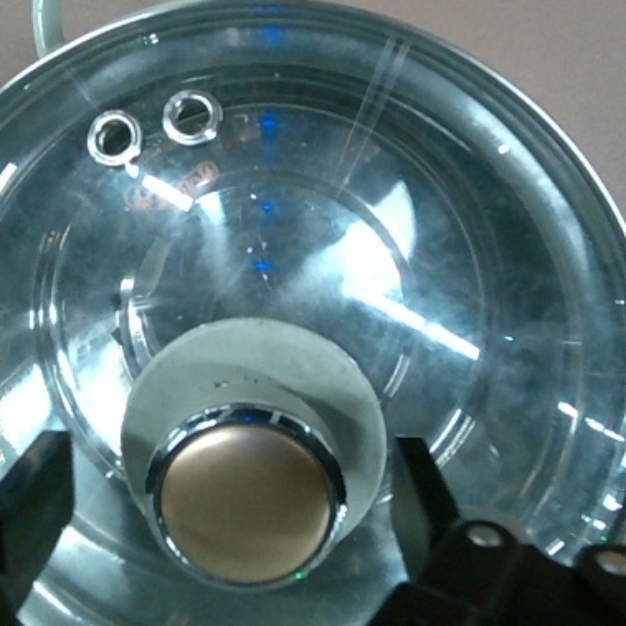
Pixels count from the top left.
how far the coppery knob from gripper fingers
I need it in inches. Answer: Straight-line range from the fingertips to the coppery knob: 1.3 inches.
